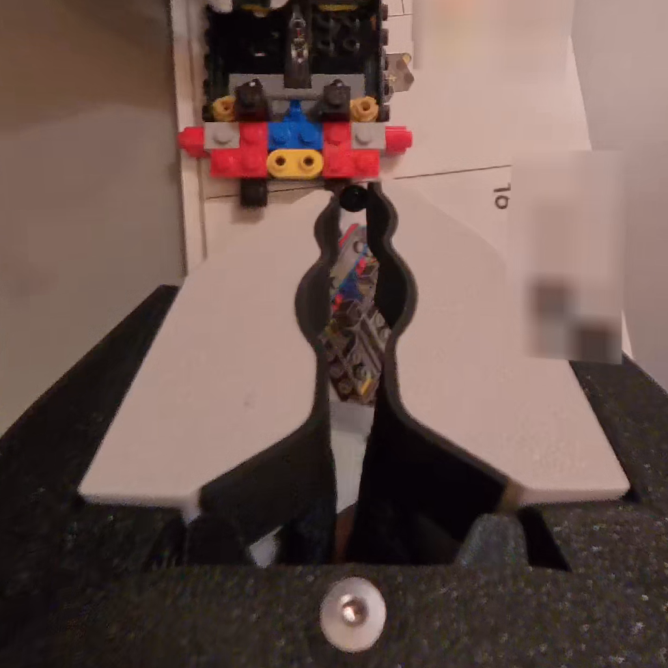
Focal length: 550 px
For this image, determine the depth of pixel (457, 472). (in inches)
Looks like 2.8 inches.
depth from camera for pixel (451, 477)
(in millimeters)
It's about 71 millimeters away.
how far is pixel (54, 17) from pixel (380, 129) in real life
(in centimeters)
Just about 11.5 centimeters.
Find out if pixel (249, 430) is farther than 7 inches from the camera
no
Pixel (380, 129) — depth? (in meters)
Looks like 0.150 meters.
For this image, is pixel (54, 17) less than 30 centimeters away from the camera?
yes
